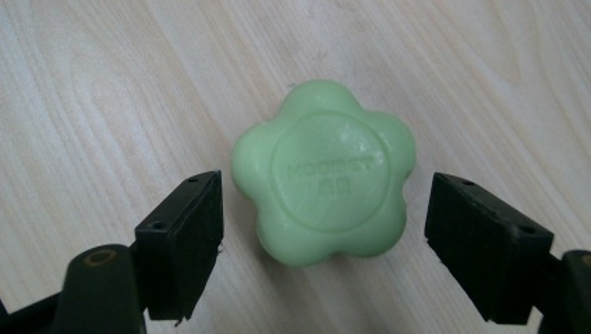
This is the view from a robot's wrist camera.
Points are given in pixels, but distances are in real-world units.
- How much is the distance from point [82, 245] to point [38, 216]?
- 2.1 centimetres
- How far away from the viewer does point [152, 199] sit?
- 12.5 centimetres
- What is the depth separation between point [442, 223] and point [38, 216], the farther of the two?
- 3.2 centimetres
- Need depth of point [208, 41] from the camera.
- 13.2 centimetres
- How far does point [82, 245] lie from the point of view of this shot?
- 12.1 centimetres
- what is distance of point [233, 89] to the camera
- 13.1 centimetres
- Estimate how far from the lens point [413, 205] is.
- 13.3 centimetres
